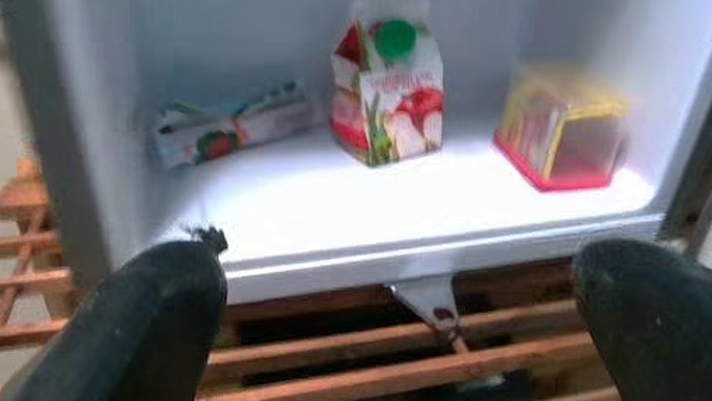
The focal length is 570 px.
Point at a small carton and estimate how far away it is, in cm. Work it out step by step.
Location: (387, 82)
Edge pixels: (334, 82), (442, 82)
Apparent span = 442 - 334 = 108 px
Physical span ≈ 8.0 cm
Depth = focal length × physical span / apparent span = 570 × 8.0 / 108 = 42.2 cm
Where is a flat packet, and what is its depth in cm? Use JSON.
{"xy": [234, 122], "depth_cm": 42.8}
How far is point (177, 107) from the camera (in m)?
0.412
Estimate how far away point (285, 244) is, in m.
0.353
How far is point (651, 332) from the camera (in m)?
0.079
